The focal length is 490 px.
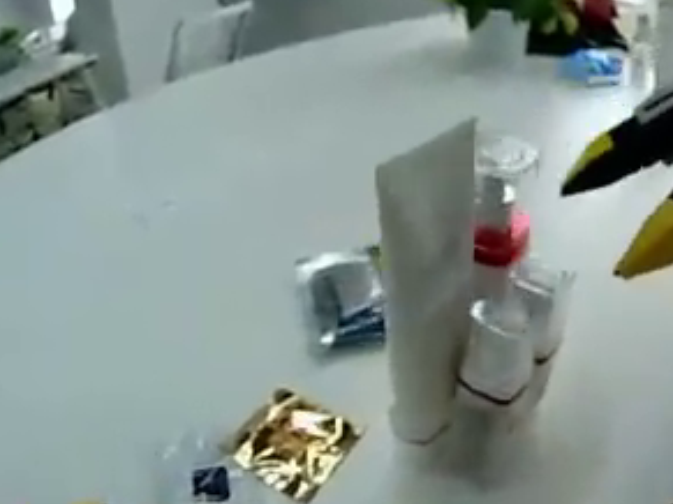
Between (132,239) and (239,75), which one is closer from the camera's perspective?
(132,239)

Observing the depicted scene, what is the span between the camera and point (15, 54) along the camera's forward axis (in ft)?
9.959

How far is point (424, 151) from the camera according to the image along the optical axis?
0.508ft

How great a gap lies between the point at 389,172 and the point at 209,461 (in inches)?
8.38

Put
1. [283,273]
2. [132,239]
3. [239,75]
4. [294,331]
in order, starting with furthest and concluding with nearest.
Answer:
[239,75], [132,239], [283,273], [294,331]

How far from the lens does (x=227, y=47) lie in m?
1.373

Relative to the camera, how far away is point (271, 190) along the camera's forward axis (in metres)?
0.545

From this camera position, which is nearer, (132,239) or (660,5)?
(132,239)

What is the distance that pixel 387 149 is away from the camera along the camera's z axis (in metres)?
0.611

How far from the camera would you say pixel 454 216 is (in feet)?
0.581

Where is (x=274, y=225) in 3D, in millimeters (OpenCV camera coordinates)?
(-61, -27, 481)

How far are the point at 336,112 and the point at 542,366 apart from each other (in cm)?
61.5

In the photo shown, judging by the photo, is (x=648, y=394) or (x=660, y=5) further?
(x=660, y=5)

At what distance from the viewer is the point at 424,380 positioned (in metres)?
0.204

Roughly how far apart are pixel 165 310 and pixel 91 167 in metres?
0.428

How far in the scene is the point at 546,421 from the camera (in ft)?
0.874

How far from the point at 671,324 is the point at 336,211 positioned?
0.328m

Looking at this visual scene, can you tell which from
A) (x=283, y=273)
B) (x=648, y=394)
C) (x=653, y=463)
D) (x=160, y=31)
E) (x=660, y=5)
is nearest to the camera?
(x=653, y=463)

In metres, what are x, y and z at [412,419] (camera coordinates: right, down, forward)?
(0.036, 0.080, 0.222)

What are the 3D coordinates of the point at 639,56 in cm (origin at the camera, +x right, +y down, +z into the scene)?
(73.8, -51.3, 98.6)

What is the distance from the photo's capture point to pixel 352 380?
313 millimetres

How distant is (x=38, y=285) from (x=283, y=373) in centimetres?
30.6

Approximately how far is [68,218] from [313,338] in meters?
0.404
